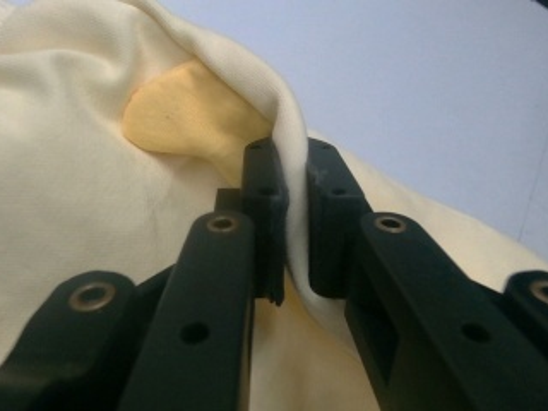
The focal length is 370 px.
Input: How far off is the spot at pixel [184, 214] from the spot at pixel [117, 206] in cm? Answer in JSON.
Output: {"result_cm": 2.5}
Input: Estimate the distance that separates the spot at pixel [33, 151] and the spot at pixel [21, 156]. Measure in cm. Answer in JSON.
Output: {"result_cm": 0.4}
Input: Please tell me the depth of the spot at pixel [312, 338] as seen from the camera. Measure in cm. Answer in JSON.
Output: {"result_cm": 14.0}
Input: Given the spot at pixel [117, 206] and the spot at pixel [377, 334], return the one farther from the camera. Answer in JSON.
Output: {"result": "spot at pixel [117, 206]"}
